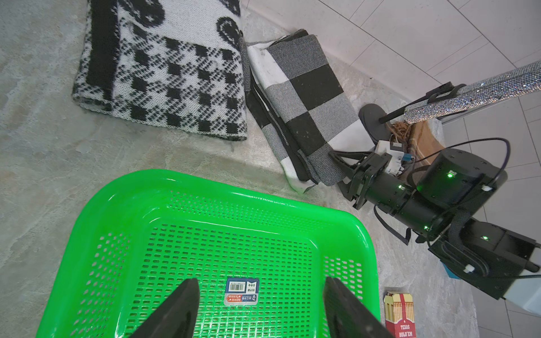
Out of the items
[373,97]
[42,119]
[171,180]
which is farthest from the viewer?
[373,97]

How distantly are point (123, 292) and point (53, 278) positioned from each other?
73 millimetres

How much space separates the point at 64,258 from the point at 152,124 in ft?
0.575

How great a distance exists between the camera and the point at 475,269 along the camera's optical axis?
8.98 inches

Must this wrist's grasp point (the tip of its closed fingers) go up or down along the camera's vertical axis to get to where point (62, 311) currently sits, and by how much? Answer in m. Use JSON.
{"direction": "down", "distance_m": 0.051}

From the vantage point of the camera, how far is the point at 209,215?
0.281 metres

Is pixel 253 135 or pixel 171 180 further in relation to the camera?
pixel 253 135

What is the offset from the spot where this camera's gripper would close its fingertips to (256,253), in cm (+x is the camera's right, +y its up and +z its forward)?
(-1.5, -7.3, 21.4)

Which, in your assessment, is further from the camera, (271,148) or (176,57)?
(271,148)

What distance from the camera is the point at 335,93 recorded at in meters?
0.448

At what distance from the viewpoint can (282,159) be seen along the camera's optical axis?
36.9cm

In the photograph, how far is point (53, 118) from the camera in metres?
0.244

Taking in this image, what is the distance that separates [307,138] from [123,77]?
310 millimetres

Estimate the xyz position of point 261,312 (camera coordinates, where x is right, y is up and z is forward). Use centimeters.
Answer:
(-0.6, -20.4, 29.4)

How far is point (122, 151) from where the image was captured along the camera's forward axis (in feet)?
0.875

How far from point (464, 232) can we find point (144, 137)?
0.461 metres

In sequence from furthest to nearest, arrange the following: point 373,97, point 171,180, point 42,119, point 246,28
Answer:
1. point 373,97
2. point 246,28
3. point 42,119
4. point 171,180

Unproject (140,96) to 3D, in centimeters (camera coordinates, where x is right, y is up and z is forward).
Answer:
(-17.3, 10.0, 26.1)

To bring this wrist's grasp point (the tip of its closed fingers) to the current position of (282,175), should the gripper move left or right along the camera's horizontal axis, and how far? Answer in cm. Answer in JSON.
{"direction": "right", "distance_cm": 3.1}

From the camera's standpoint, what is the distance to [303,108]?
39.8cm

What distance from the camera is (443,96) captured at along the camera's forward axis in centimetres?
36.5

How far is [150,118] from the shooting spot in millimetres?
267

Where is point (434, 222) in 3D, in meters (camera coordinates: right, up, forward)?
(0.238, -0.066, 0.266)

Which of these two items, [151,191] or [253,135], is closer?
[151,191]

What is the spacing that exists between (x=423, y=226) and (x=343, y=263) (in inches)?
5.09

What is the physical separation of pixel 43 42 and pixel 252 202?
35.1 cm

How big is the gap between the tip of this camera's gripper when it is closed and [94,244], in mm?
173
